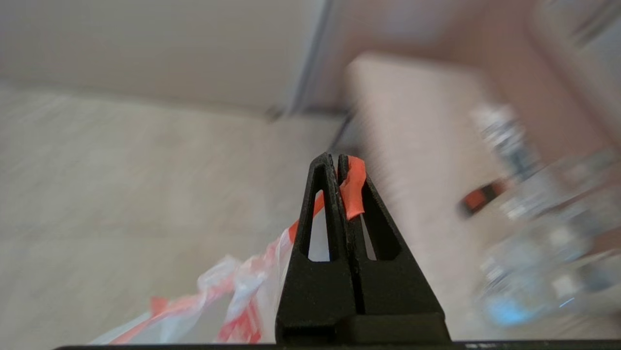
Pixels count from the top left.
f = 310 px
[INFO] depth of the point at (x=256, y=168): 103.6 centimetres
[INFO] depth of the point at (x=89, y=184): 87.7 centimetres
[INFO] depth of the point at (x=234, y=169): 101.5 centimetres
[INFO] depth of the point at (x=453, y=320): 51.2 centimetres
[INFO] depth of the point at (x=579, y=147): 69.5 centimetres
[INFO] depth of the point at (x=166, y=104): 105.8 centimetres
